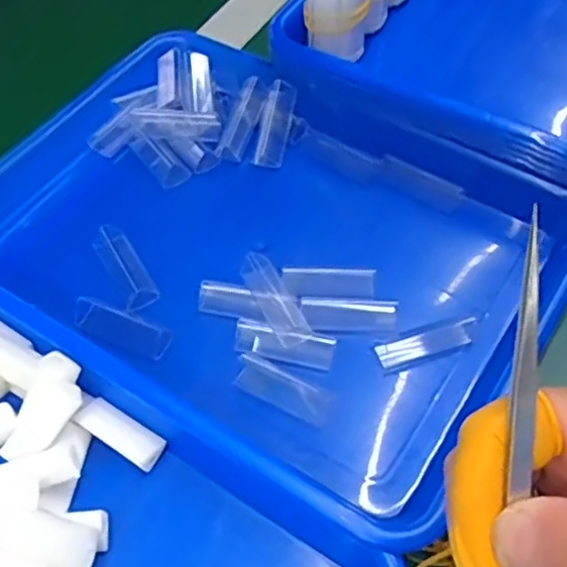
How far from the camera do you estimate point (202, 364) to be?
14.41 inches

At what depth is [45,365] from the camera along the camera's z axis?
33.6 cm

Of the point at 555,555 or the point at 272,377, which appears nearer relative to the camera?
the point at 555,555

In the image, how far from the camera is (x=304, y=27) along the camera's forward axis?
465 mm

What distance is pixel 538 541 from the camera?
0.575 ft

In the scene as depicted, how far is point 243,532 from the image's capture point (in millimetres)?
319

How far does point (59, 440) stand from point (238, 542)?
101mm

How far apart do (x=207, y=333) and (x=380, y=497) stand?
0.13 meters

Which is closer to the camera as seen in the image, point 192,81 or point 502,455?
point 502,455

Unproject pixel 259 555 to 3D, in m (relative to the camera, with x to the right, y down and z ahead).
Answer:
(-0.011, 0.129, 0.312)

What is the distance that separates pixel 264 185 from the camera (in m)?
0.45

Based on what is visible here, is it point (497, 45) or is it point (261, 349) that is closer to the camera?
point (261, 349)

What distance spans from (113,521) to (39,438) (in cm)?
5.4

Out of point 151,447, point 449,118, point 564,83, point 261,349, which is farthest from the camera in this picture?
point 564,83

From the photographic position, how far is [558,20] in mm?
530

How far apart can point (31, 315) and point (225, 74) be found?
23.2 centimetres

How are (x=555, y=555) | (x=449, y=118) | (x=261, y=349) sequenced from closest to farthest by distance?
(x=555, y=555), (x=261, y=349), (x=449, y=118)

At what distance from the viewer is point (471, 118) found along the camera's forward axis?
421 millimetres

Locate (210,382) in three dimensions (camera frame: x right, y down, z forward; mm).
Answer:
(-39, 53, 360)

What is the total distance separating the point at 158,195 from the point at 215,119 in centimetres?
6.3

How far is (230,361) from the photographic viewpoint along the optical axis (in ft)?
1.20

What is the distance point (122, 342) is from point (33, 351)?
4.6 centimetres

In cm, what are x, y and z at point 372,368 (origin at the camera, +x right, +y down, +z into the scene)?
(4.8, 4.6, 36.5)
